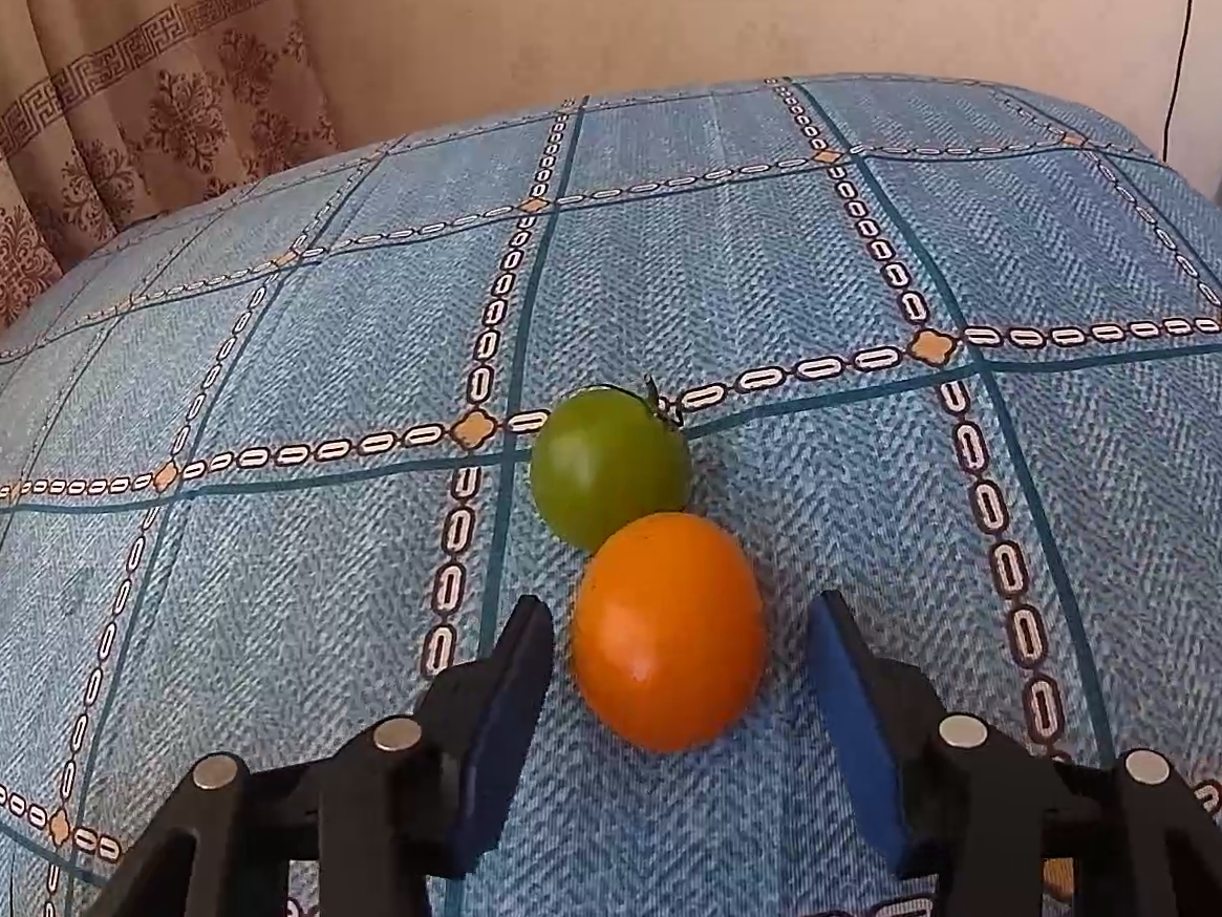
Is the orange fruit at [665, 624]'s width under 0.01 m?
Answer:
No
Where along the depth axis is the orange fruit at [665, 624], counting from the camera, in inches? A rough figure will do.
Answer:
4 in
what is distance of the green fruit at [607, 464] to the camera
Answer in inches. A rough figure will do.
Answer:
5 in
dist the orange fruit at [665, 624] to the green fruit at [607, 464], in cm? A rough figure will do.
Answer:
4 cm
